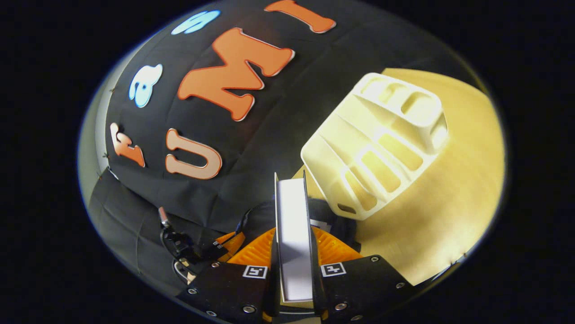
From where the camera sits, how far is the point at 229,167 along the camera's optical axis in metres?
0.63

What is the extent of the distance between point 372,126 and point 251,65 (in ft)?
1.47

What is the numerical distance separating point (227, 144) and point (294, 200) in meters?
0.52

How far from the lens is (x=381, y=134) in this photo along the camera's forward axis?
0.39 meters

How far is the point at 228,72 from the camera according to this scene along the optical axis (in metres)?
0.35

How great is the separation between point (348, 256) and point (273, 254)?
2.23 inches

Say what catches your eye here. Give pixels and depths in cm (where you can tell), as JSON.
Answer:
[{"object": "table", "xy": [449, 216]}, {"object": "dark bag", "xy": [334, 216]}, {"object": "white slotted bookshelf", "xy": [382, 144], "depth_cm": 38.2}]

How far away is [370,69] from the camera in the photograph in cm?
41.4

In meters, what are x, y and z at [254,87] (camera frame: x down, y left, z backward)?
(-0.305, 0.114, -0.415)

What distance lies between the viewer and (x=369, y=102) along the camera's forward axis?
28.2 cm

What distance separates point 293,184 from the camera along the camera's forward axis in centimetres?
13.5

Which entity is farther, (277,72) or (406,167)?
(277,72)

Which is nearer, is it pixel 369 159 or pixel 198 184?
pixel 369 159

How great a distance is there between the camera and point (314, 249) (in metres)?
0.09

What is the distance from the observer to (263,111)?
1.617 feet

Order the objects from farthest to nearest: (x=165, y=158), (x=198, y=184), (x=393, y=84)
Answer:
1. (x=198, y=184)
2. (x=165, y=158)
3. (x=393, y=84)

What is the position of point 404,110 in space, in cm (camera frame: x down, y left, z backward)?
(-13.0, -23.8, -20.0)

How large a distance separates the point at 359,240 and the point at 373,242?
0.147 feet
